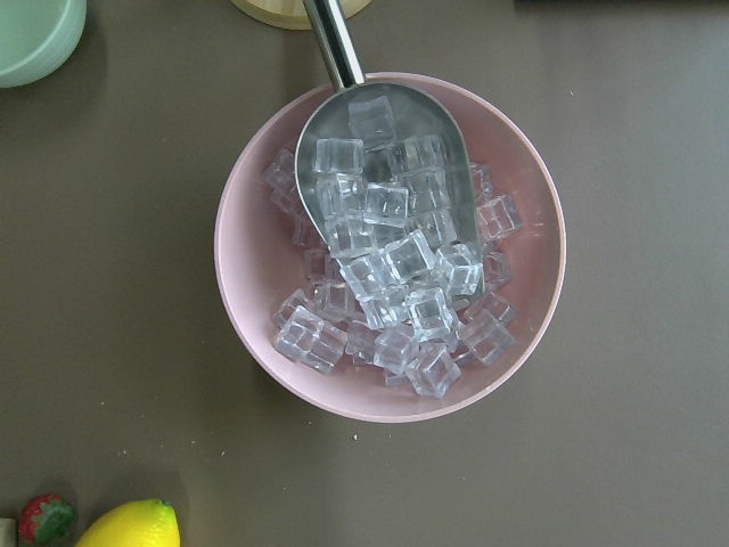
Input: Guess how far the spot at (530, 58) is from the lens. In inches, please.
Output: 15.8 inches
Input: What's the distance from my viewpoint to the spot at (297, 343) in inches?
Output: 12.8 inches
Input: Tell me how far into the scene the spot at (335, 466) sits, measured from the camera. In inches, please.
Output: 15.3 inches
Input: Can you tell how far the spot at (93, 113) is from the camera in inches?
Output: 15.9 inches
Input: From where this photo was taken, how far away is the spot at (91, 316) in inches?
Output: 15.6 inches
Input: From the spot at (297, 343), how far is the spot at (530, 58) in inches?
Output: 10.9 inches
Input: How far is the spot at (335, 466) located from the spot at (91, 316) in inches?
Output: 8.5 inches
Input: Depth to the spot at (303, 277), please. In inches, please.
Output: 14.8 inches
